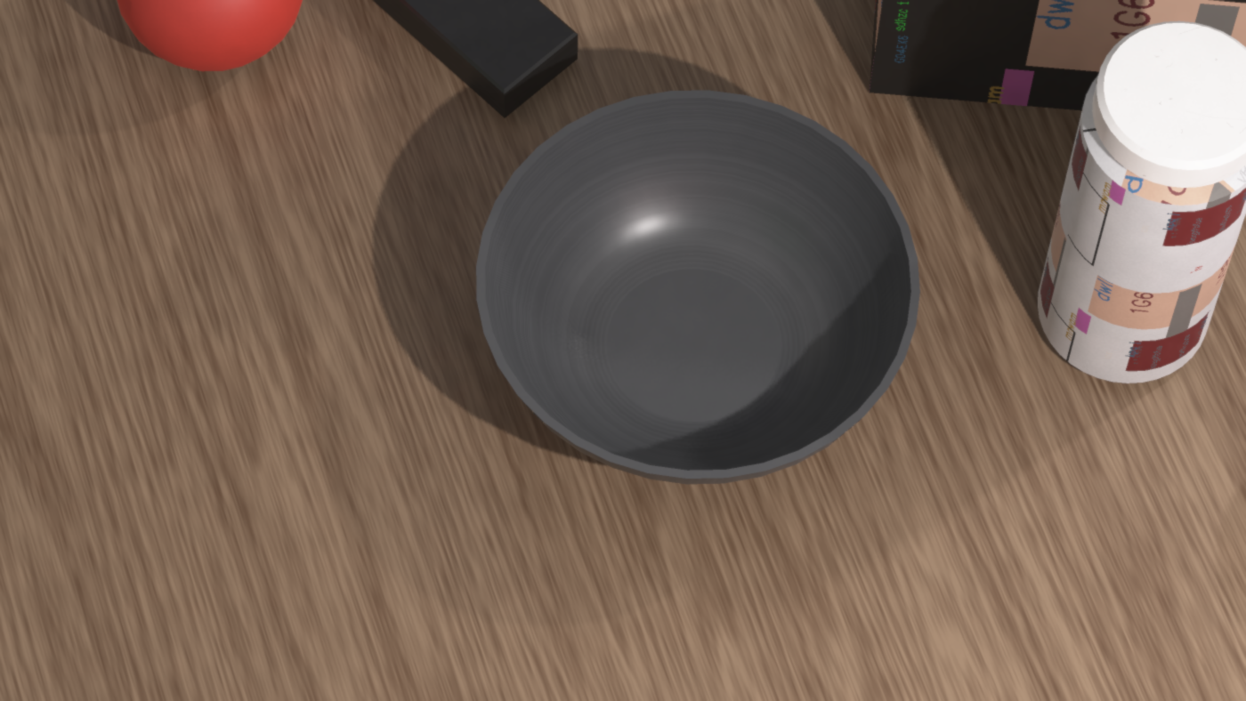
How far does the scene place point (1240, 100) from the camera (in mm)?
1169

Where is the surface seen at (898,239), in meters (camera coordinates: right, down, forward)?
(0.094, -0.038, 1.259)

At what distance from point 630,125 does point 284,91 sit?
137 millimetres

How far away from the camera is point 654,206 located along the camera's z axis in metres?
1.302

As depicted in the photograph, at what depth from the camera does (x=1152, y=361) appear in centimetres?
126.9

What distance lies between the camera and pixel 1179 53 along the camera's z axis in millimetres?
1177

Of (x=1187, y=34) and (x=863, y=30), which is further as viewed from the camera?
(x=863, y=30)

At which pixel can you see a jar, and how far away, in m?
[1149,204], 1.176 m

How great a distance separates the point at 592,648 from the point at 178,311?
193 millimetres

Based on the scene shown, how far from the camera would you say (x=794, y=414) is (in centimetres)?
127.0

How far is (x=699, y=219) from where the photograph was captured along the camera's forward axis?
1.305m

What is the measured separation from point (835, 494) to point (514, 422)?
0.113m

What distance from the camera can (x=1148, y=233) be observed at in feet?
3.910

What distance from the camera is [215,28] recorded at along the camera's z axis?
1.297m

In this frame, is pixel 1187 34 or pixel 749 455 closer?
pixel 1187 34

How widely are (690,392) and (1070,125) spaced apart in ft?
0.583

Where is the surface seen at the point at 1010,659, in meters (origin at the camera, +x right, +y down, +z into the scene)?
(0.130, 0.103, 1.239)

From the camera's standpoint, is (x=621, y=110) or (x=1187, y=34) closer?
(x=1187, y=34)
